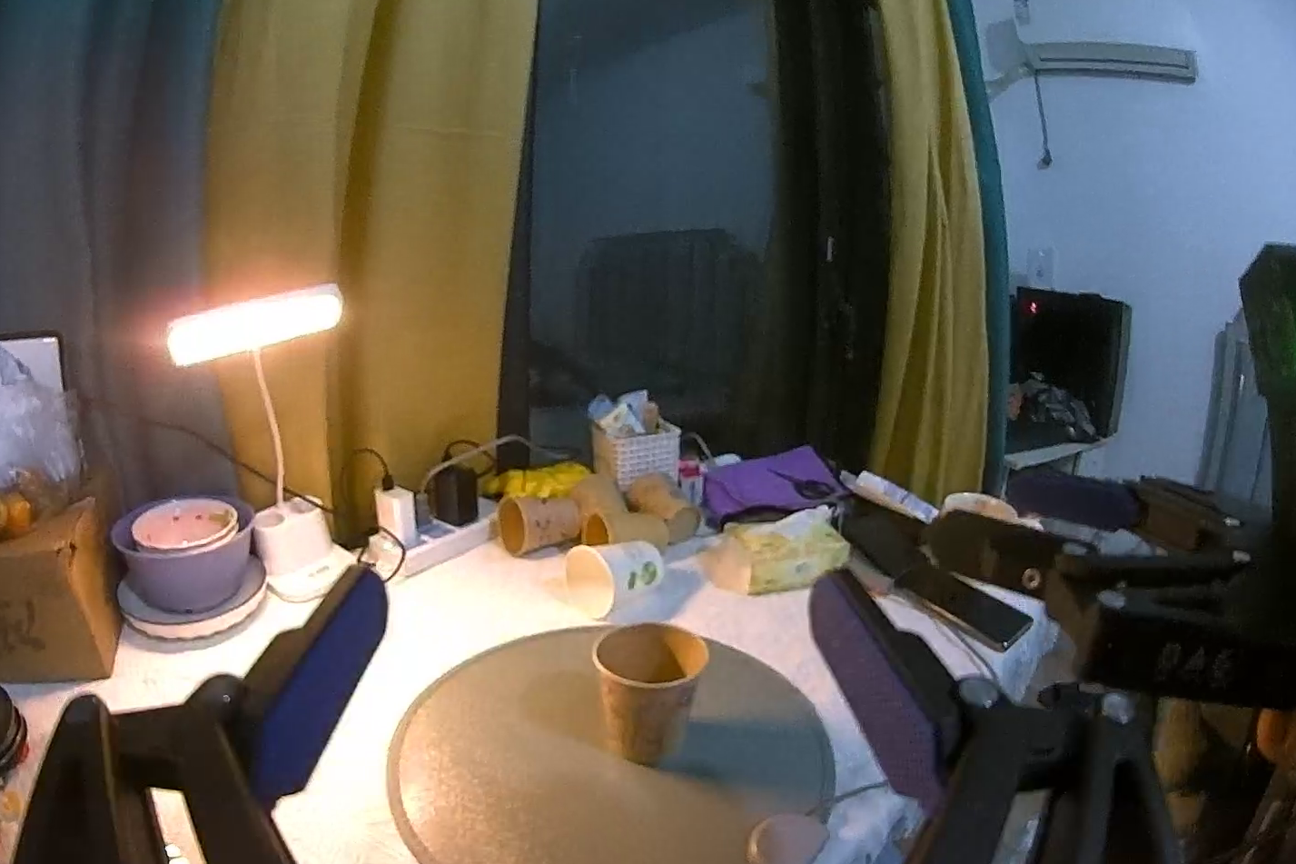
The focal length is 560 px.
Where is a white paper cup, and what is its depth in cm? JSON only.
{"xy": [615, 577], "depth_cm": 50.4}
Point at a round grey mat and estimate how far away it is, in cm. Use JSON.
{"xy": [508, 818], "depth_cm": 28.1}
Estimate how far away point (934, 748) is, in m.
0.064
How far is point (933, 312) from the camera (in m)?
1.081
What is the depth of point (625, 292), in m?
0.952
